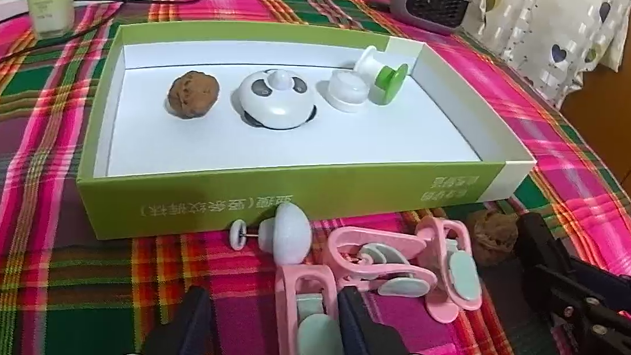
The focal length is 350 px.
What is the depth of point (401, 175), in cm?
14.6
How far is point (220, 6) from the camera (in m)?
0.331
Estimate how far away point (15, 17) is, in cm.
29.2
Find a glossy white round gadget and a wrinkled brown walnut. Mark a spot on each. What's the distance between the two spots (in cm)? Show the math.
Glossy white round gadget: pixel (274, 99), depth ~ 18.8 cm
Wrinkled brown walnut: pixel (195, 91), depth ~ 17.7 cm
Offset in the image plane ~ 4.2 cm
Depth offset = 18.8 - 17.7 = 1.1 cm
Straight-line distance = sqrt(offset in the image plane**2 + depth offset**2) = sqrt(4.2**2 + 1.1**2) = 4.3 cm
